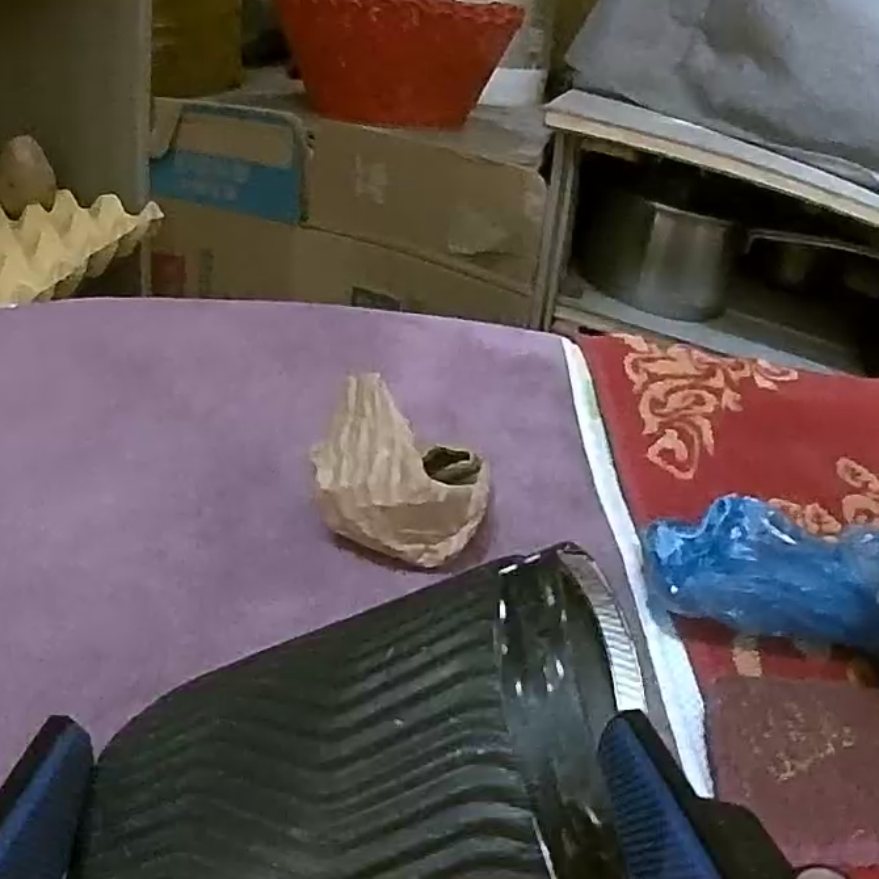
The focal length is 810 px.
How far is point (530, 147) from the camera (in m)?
0.639
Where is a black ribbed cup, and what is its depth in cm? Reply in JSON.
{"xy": [366, 806], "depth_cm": 8.9}
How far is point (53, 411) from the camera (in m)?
0.297
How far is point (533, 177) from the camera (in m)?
0.561
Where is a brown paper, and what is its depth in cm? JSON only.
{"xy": [409, 504], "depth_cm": 22.7}
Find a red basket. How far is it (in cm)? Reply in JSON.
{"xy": [381, 54], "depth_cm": 61.1}
